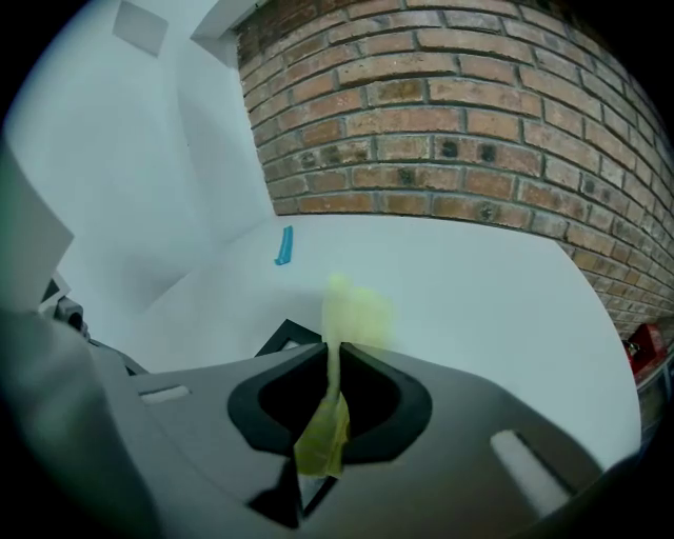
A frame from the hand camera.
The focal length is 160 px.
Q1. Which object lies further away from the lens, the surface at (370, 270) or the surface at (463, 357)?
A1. the surface at (370, 270)

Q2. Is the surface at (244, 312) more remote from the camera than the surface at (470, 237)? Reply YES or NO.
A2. NO

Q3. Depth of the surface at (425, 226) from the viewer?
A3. 283 millimetres

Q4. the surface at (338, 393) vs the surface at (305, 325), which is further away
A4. the surface at (305, 325)

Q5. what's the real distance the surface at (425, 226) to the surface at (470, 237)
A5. 86 millimetres

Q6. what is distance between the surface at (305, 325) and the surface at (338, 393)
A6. 71 millimetres

